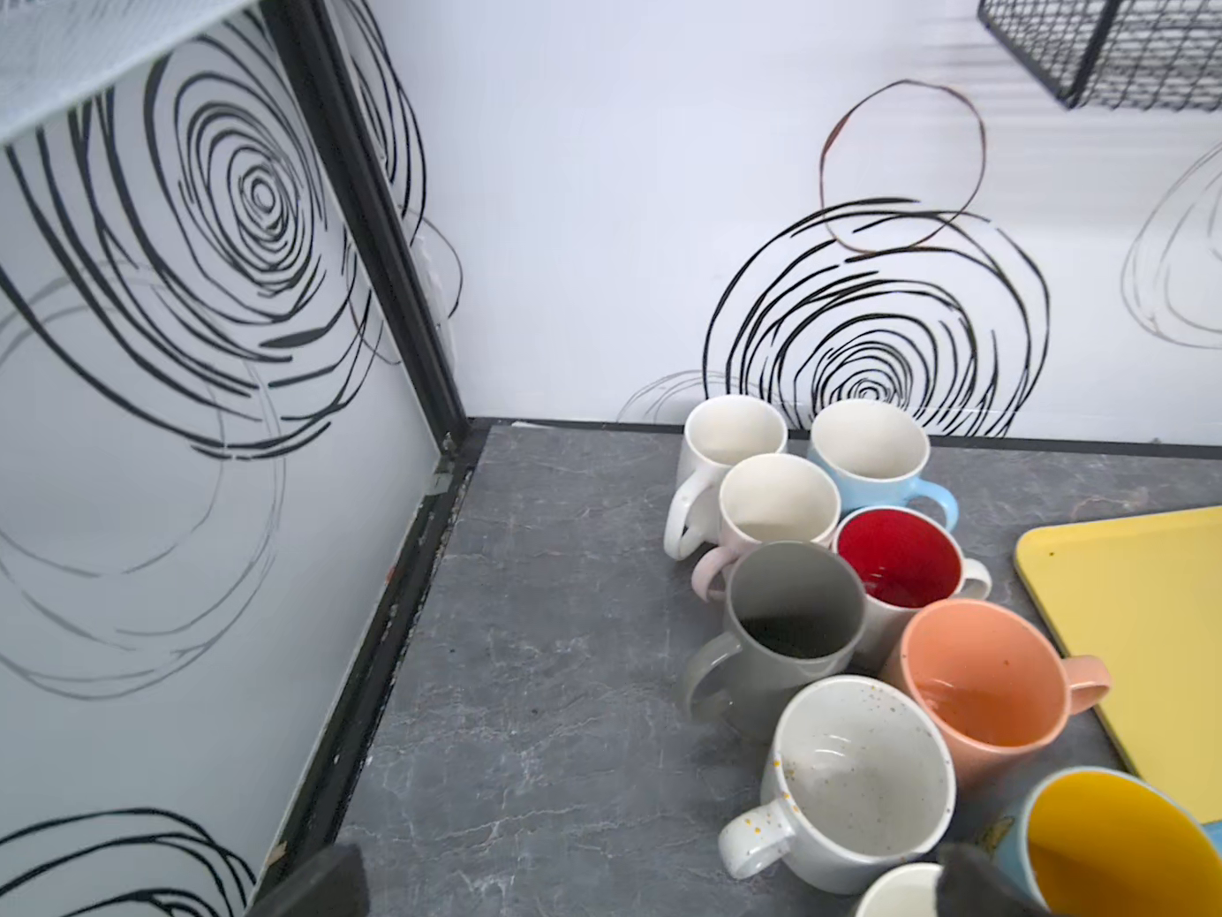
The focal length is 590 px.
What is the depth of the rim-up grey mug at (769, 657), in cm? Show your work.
Physical span ≈ 12.8 cm
Opposite edges: (735, 729), (823, 548)
Apparent span = √((823 - 735)² + (729 - 548)²) = 201 px
Distance = focal length × physical span / apparent span = 590 × 12.8 / 201 = 37.6 cm
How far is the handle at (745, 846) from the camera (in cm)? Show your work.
Physical span ≈ 3.8 cm
Opposite edges: (722, 862), (787, 819)
Apparent span = √((787 - 722)² + (862 - 819)²) = 78 px
Distance = focal length × physical span / apparent span = 590 × 3.8 / 78 = 28.7 cm
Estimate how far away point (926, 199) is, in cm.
46.8
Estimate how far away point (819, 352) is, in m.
0.57
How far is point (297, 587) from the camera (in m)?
0.44
